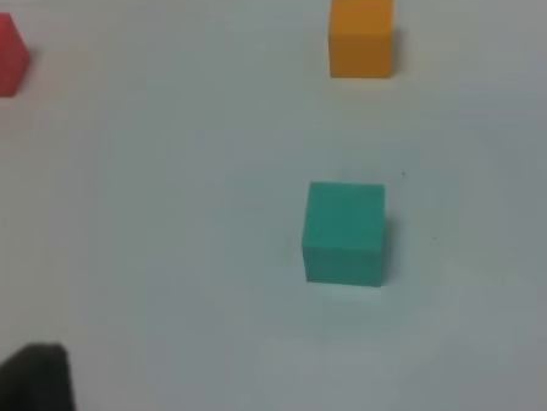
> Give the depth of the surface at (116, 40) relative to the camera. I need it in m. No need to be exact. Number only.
0.53
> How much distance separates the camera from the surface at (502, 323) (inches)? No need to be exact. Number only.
14
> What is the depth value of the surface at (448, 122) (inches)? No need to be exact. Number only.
18
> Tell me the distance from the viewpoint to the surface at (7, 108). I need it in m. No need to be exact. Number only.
0.50
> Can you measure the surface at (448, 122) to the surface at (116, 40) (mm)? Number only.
244
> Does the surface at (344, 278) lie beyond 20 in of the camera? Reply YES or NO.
NO
